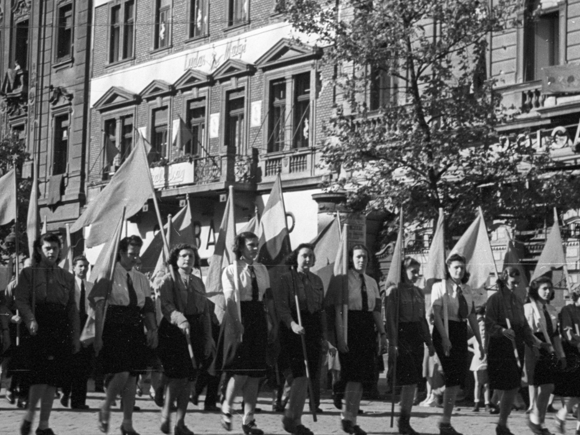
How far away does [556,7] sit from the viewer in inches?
1033

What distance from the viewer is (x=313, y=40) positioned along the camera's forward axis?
107ft

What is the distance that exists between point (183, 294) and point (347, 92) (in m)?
10.4

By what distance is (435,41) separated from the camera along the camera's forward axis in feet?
73.9

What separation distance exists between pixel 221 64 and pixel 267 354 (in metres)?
24.2

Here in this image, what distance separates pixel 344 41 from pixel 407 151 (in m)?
2.18

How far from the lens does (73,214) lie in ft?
137

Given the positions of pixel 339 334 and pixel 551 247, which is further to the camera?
pixel 551 247

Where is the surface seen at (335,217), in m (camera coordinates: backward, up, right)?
(-17.49, 0.00, 0.60)

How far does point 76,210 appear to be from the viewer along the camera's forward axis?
137 ft

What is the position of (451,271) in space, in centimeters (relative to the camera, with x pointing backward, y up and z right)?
(-1383, -57, 170)

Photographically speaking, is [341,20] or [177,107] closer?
[341,20]

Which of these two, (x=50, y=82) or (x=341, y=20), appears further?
(x=50, y=82)

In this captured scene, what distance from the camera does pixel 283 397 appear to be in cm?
1790

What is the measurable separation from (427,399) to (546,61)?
9082mm

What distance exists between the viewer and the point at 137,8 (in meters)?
40.3

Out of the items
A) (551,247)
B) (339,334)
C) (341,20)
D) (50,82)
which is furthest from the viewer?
(50,82)

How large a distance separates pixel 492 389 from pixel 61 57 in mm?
30634

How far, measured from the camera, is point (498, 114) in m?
25.4

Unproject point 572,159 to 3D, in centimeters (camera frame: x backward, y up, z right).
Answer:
(-2515, 112, 545)

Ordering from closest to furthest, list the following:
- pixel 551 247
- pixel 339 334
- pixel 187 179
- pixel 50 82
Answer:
pixel 339 334 → pixel 551 247 → pixel 187 179 → pixel 50 82

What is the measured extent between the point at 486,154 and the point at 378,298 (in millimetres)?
9600

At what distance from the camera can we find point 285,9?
23.0 meters
